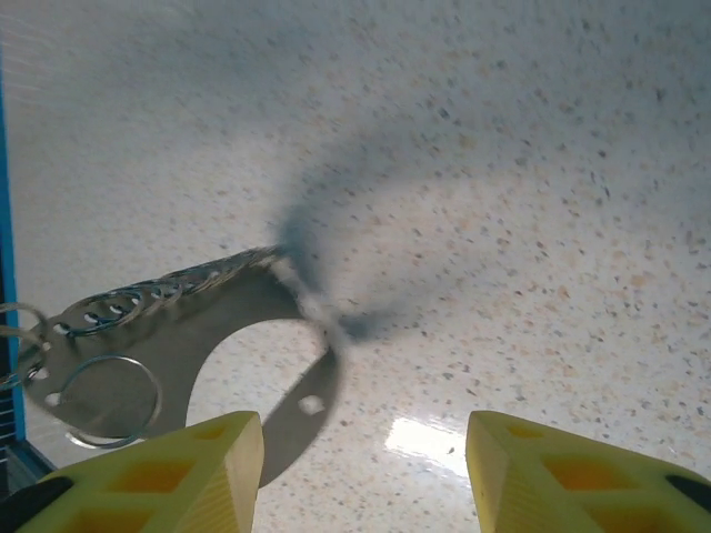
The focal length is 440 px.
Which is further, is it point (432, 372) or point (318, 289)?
point (318, 289)

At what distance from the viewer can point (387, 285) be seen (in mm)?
208

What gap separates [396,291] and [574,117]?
0.333 ft

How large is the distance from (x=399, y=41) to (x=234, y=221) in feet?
0.475

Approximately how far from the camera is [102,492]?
0.198 ft

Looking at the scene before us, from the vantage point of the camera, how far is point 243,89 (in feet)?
0.856

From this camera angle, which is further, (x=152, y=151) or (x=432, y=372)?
(x=152, y=151)

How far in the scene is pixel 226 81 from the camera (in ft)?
0.888

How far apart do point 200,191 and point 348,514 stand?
0.725 feet

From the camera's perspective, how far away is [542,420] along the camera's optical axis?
168mm

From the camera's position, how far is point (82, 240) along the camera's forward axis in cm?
42.3

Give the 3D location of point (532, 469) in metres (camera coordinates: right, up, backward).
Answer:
(0.026, -0.030, -0.065)

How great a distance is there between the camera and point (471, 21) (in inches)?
6.84

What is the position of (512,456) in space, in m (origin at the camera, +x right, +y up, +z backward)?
(0.025, -0.030, -0.069)

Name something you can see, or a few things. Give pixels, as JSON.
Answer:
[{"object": "keyring", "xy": [190, 334]}]

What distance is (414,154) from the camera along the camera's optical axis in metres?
0.194

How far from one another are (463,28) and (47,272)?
51.9 cm

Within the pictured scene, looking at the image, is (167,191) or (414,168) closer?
(414,168)
